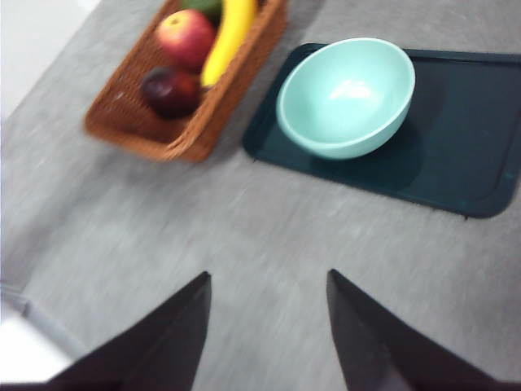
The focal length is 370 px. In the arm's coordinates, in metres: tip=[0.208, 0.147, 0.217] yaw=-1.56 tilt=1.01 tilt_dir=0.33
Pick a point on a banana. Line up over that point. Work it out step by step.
Banana: at (239, 12)
Spot straight below the gripper: (382, 362)
Offset right in the picture ≈ -0.096 m
Offset up in the picture ≈ 0.390 m
Picture right, in the arm's axes = (cos(yaw), sin(yaw)) = (cos(-1.56), sin(-1.56)) = (0.011, -1.000)
Picture up, in the arm's axes = (-sin(yaw), cos(yaw)) = (1.000, 0.011)
Move = offset right · picture right + offset up · picture up = -0.096 · (0.011, -1.000) + 0.390 · (1.000, 0.011) = (0.389, 0.100) m
Target = tip + move = (0.208, 0.147) + (0.389, 0.100) = (0.597, 0.247) m
Distance to move = √(0.389² + 0.100²) = 0.402 m
Already lined up (within 0.02 m)? 0.402 ≥ 0.02, so no
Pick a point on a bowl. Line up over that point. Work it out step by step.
Bowl: at (344, 101)
Spot straight below the gripper: (382, 362)
Offset right in the picture ≈ 0.006 m (as if seen from straight overhead; perspective puts the point's pixel left of the landing spot)
Offset up in the picture ≈ 0.244 m
Picture right, in the arm's axes = (cos(yaw), sin(yaw)) = (cos(-1.56), sin(-1.56)) = (0.011, -1.000)
Picture up, in the arm's axes = (-sin(yaw), cos(yaw)) = (1.000, 0.011)
Move = offset right · picture right + offset up · picture up = 0.006 · (0.011, -1.000) + 0.244 · (1.000, 0.011) = (0.244, -0.003) m
Target = tip + move = (0.208, 0.147) + (0.244, -0.003) = (0.452, 0.144) m
Distance to move = √(0.244² + (-0.003)²) = 0.244 m
Already lined up (within 0.02 m)? 0.244 ≥ 0.02, so no
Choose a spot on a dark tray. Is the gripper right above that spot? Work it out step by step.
Dark tray: at (451, 159)
Spot straight below the gripper: (382, 362)
Offset right in the picture ≈ 0.084 m
Offset up in the picture ≈ 0.154 m
Picture right, in the arm's axes = (cos(yaw), sin(yaw)) = (cos(-1.56), sin(-1.56)) = (0.011, -1.000)
Picture up, in the arm's axes = (-sin(yaw), cos(yaw)) = (1.000, 0.011)
Move = offset right · picture right + offset up · picture up = 0.084 · (0.011, -1.000) + 0.154 · (1.000, 0.011) = (0.155, -0.082) m
Target = tip + move = (0.208, 0.147) + (0.155, -0.082) = (0.363, 0.065) m
Distance to move = √(0.155² + (-0.082)²) = 0.175 m
Lined up (within 0.02 m)? 0.175 ≥ 0.02, so no
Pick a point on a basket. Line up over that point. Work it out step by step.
Basket: at (118, 118)
Spot straight below the gripper: (382, 362)
Offset right in the picture ≈ -0.287 m
Offset up in the picture ≈ 0.307 m
Picture right, in the arm's axes = (cos(yaw), sin(yaw)) = (cos(-1.56), sin(-1.56)) = (0.011, -1.000)
Picture up, in the arm's axes = (-sin(yaw), cos(yaw)) = (1.000, 0.011)
Move = offset right · picture right + offset up · picture up = -0.287 · (0.011, -1.000) + 0.307 · (1.000, 0.011) = (0.304, 0.290) m
Target = tip + move = (0.208, 0.147) + (0.304, 0.290) = (0.512, 0.437) m
Distance to move = √(0.304² + 0.290²) = 0.420 m
Already lined up (within 0.02 m)? 0.420 ≥ 0.02, so no
